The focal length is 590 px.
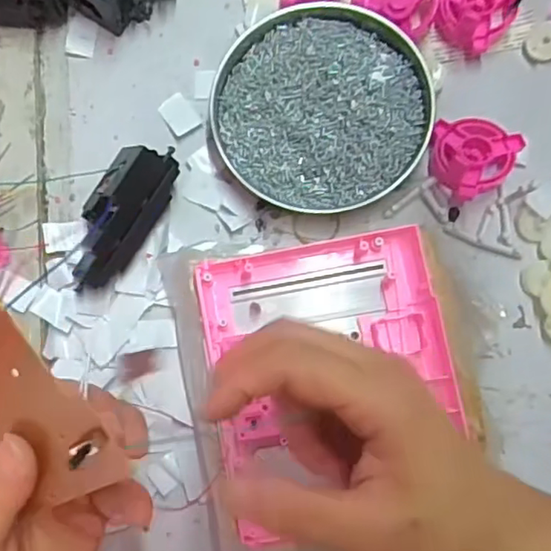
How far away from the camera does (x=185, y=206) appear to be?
1.307 ft

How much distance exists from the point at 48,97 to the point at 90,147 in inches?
1.90

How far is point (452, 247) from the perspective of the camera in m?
0.39

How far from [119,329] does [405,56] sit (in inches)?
9.97

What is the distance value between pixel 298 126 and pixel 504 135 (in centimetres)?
12.8

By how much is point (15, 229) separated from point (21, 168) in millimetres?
44

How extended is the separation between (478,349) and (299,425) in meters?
0.17

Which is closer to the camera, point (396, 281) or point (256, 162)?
point (396, 281)

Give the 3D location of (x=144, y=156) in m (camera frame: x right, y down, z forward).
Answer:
(-0.082, -0.073, 0.366)

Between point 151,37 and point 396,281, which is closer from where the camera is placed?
point 396,281

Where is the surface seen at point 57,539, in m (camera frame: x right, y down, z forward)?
(-0.098, 0.118, 0.243)

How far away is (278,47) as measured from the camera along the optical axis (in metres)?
0.41

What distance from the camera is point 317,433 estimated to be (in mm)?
252

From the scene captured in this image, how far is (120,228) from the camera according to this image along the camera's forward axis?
1.206 feet

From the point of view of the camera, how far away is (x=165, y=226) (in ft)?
1.29

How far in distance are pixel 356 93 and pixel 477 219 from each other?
4.38 inches

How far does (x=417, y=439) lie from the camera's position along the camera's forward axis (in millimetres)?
213

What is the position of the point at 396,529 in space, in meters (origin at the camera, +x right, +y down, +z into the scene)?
(0.043, 0.091, 0.209)

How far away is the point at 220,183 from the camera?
401mm

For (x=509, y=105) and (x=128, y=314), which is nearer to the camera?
(x=128, y=314)

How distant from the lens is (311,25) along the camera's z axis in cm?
41.0
